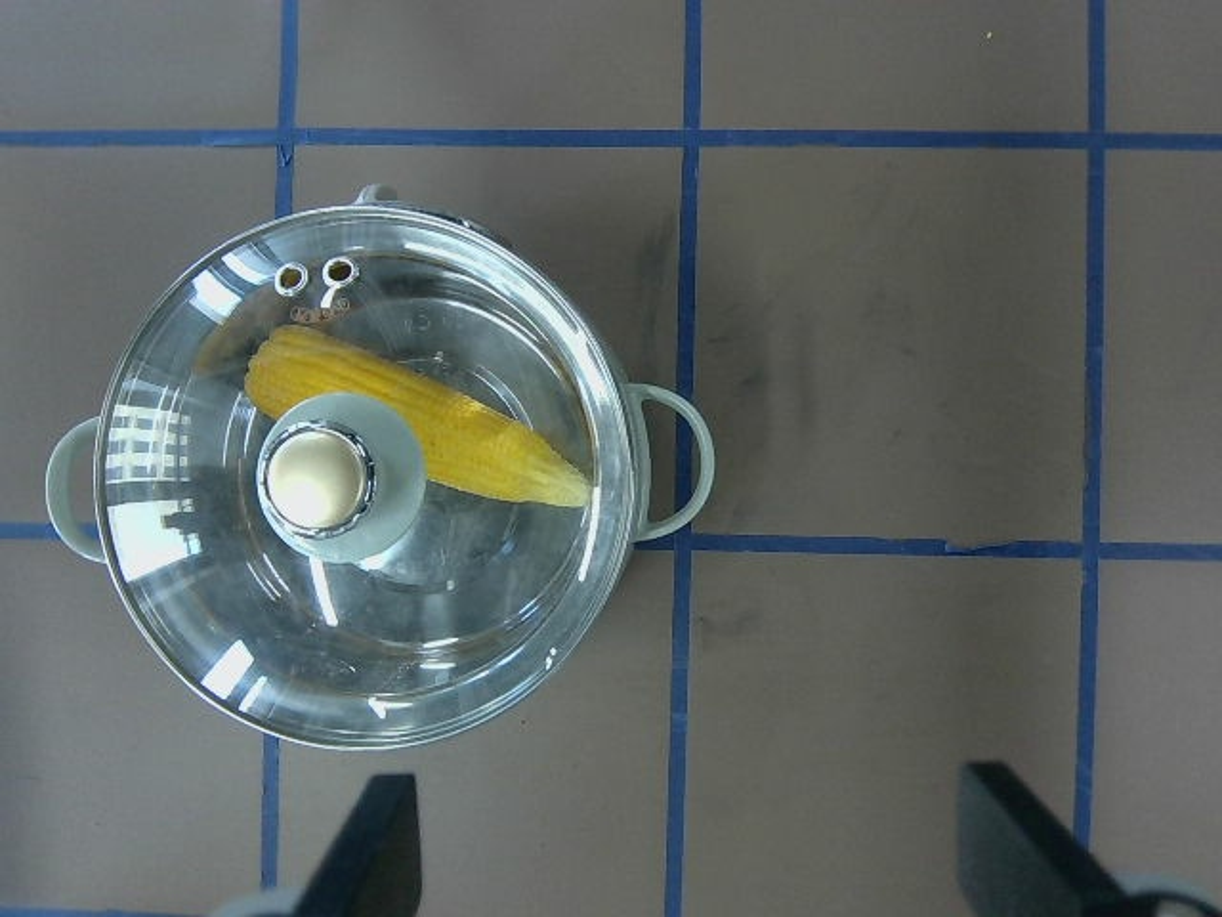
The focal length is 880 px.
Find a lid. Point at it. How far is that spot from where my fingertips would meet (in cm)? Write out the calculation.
Where the fingertips would meet: at (682, 784), depth ≈ 16.0 cm
Lid: at (480, 612), depth ≈ 47.9 cm
Ahead = object depth − fingertip depth = 47.9 − 16.0 = 31.9 cm
Right of the fingertips ≈ -8.8 cm
Down from the fingertips ≈ 2.7 cm
Total distance = √(ahead² + right² + down²) = √(31.9² + (-8.8)² + 2.7²) = 33.2 cm
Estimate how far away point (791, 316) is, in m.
0.517
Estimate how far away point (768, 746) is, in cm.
51.9
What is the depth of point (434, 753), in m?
0.527
